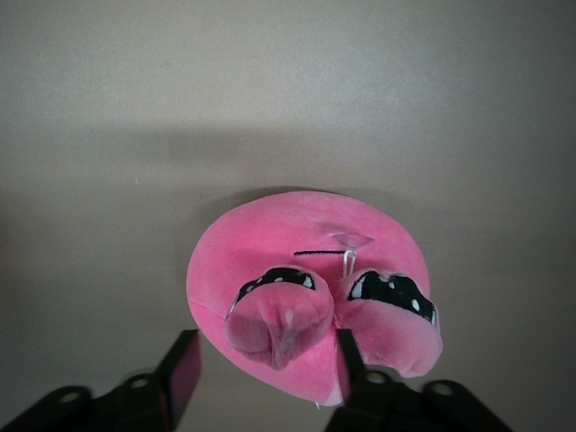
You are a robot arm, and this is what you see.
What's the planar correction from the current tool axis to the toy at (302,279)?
17mm right, then 28mm up
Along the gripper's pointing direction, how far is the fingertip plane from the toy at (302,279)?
12mm
